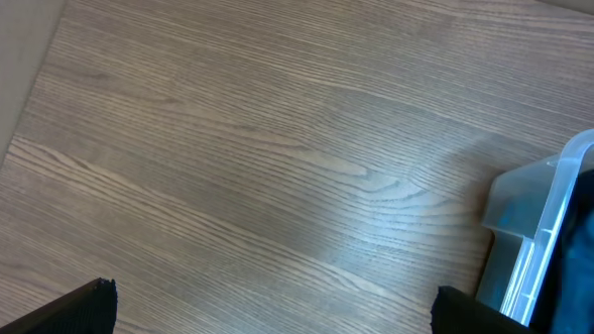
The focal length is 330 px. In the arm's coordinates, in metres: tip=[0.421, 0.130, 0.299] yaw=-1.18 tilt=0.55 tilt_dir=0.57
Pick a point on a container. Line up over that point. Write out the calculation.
Container: at (529, 195)
Where the gripper would land: (300, 233)
Offset right in the picture ≈ 0.206 m
Offset up in the picture ≈ 0.041 m
Picture right, in the arm's axes = (cos(yaw), sin(yaw)) = (cos(-1.18), sin(-1.18)) = (0.381, -0.925)
Picture up, in the arm's axes = (-sin(yaw), cos(yaw)) = (0.925, 0.381)
Move = offset right × picture right + offset up × picture up = 0.206 × (0.381, -0.925) + 0.041 × (0.925, 0.381) = (0.116, -0.175) m
New position = tip + move = (0.421, 0.130) + (0.116, -0.175) = (0.537, -0.045) m
Length of the move = √(0.116² + (-0.175)²) = 0.210 m
Already lined up (within 0.02 m)? 0.210 ≥ 0.02, so no
